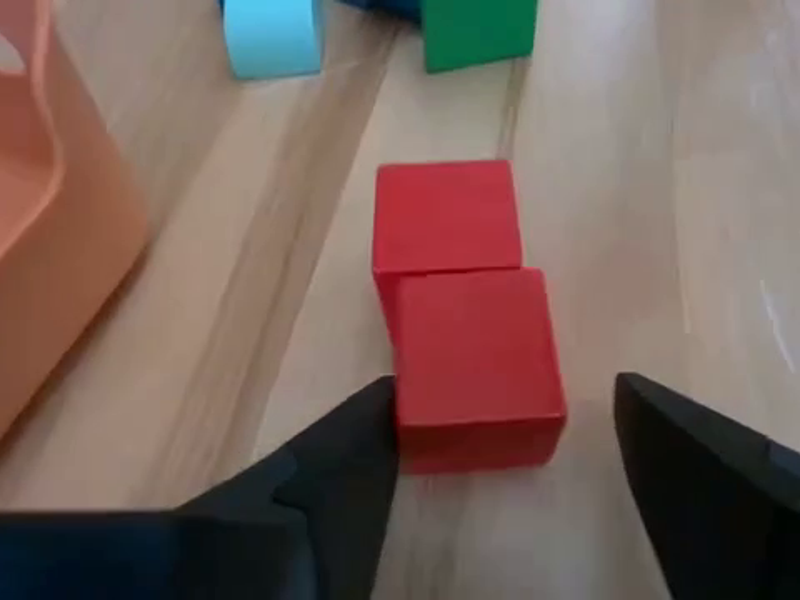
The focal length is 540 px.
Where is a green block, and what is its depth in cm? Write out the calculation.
Pixel: (477, 30)
Endpoints: (424, 36), (534, 36)
Apparent size = 534 - 424 = 110 px
Actual size ≈ 3.7 cm
Depth = focal length × actual size / apparent size = 540 × 3.7 / 110 = 18.2 cm
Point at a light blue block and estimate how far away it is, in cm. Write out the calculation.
Pixel: (274, 27)
Endpoints: (225, 39), (324, 39)
Apparent size = 324 - 225 = 99 px
Actual size ≈ 3.2 cm
Depth = focal length × actual size / apparent size = 540 × 3.2 / 99 = 17.5 cm
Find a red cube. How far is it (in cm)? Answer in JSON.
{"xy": [480, 397], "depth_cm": 9.1}
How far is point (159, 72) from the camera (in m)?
0.188
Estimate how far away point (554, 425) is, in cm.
9.2
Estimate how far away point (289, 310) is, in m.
0.134
